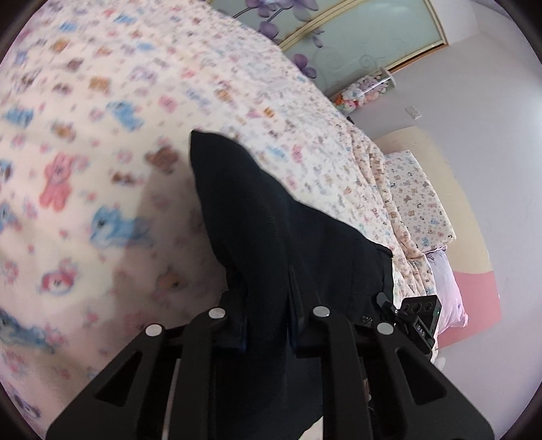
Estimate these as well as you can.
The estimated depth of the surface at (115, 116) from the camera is 15.3 cm.
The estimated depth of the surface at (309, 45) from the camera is 145.1 cm.
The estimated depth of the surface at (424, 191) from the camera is 95.2 cm.
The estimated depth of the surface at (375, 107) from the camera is 165.1 cm.
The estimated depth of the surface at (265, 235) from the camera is 11.0 cm.
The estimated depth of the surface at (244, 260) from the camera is 10.5 cm.
